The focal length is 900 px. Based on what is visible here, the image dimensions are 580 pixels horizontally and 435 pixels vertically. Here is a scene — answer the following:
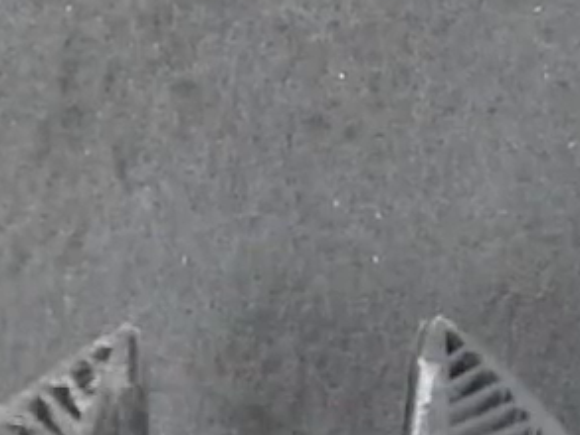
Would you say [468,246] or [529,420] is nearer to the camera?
[529,420]

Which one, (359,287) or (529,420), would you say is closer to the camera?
(529,420)

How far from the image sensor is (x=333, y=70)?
0.15 m

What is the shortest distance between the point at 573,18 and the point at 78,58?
83 mm

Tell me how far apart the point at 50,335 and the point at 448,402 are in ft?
0.22

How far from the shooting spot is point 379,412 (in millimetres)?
141

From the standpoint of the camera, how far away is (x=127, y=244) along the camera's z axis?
146 millimetres

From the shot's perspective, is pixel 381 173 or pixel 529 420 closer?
pixel 529 420

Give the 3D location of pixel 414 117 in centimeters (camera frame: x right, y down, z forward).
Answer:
(2.0, -1.6, 15.0)

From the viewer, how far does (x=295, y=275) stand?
5.71 inches

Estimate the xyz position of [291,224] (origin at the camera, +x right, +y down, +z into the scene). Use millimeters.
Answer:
(0, 1, 147)

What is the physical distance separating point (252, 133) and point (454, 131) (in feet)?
0.11

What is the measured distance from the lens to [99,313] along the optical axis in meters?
0.14

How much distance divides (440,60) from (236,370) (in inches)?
2.42

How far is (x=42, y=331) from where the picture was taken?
0.14m

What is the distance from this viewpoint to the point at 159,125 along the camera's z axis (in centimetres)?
15.0

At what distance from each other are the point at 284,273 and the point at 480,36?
0.05 metres

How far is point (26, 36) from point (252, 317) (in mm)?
62

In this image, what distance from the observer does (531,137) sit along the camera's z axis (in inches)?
5.90

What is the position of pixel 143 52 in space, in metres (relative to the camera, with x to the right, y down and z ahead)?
(-0.025, -0.028, 0.152)

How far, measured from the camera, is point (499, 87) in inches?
5.97
